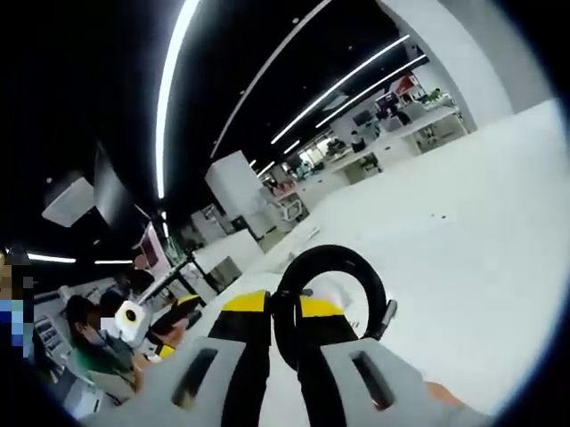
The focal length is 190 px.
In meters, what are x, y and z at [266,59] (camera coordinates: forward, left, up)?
(2.162, 0.254, 2.376)

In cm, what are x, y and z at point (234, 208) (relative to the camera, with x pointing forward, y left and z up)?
(498.8, 131.6, 13.9)

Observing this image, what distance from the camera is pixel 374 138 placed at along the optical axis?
2.76m

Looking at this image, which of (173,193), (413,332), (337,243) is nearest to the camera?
(413,332)

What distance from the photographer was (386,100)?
3623 mm

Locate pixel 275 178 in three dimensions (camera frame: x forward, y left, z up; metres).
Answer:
(5.259, 0.217, 1.000)

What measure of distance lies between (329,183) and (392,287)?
8.614 feet

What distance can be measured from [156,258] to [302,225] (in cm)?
78.5

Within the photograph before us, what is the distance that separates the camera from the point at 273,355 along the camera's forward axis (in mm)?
251

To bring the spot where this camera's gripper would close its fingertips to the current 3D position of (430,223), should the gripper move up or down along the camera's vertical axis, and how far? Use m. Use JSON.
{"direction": "up", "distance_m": 0.035}

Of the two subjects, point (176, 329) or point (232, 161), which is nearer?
point (176, 329)

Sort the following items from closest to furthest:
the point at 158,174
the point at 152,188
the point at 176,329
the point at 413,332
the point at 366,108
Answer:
the point at 413,332, the point at 176,329, the point at 158,174, the point at 152,188, the point at 366,108

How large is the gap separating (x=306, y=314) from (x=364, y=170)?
10.826 feet

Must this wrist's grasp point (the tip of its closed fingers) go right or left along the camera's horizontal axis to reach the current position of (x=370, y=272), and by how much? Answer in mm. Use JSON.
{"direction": "right", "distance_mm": 50}

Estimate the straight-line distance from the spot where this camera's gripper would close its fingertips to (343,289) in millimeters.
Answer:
231

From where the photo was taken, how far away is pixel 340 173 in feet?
9.21

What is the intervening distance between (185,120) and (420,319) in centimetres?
355.7

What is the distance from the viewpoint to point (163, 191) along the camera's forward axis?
157.67 inches

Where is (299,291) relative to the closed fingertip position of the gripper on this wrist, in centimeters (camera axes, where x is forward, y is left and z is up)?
(-0.9, 0.0, 0.3)

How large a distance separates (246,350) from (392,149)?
2304mm

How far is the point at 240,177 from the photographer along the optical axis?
503.5 centimetres

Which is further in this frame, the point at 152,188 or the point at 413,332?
the point at 152,188

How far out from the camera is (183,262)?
1.47 m

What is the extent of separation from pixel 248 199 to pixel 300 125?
2645mm

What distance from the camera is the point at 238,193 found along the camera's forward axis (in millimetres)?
4888

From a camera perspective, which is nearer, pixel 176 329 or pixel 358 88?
pixel 176 329

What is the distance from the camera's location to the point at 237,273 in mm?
2122
